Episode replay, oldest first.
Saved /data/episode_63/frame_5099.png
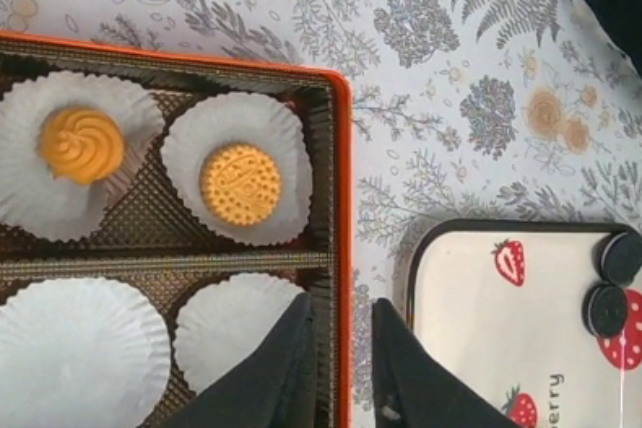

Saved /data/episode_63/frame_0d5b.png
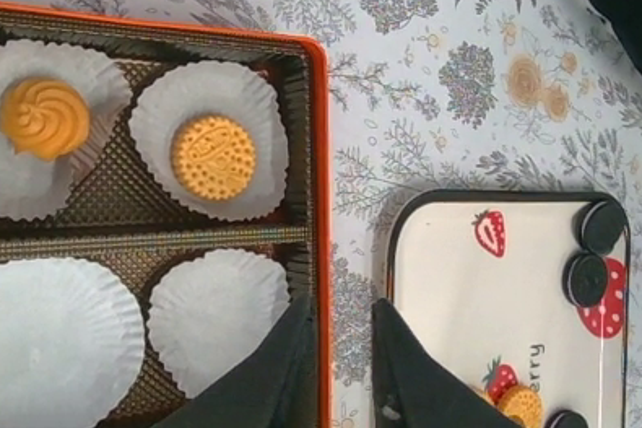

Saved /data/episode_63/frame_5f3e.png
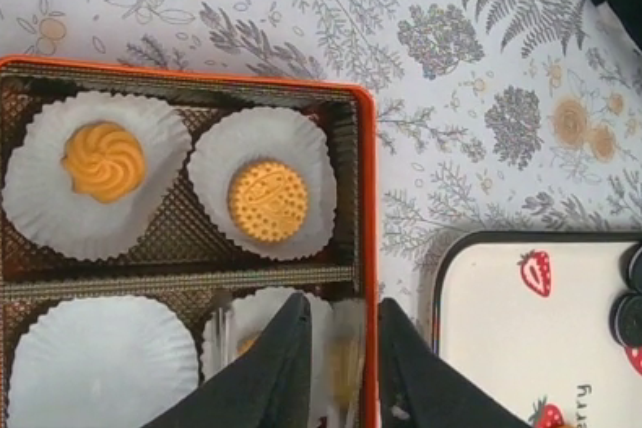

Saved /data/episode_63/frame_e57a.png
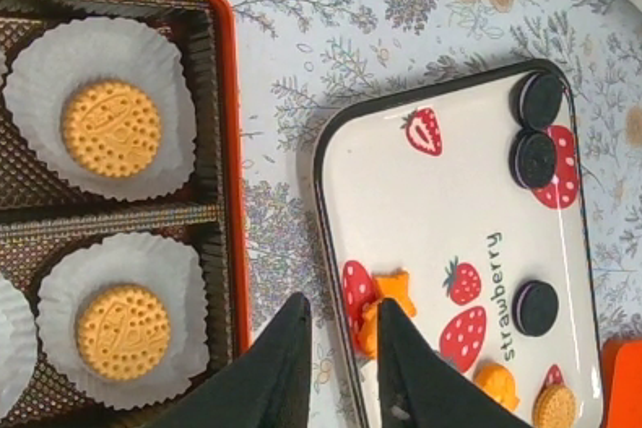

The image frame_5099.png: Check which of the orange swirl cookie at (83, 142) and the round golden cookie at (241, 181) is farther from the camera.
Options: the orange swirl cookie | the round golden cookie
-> the round golden cookie
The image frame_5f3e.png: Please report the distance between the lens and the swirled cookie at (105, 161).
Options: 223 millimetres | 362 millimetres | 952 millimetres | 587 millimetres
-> 362 millimetres
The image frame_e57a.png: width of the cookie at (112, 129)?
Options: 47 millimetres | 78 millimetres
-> 47 millimetres
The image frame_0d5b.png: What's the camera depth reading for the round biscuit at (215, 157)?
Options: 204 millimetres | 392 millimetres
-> 392 millimetres
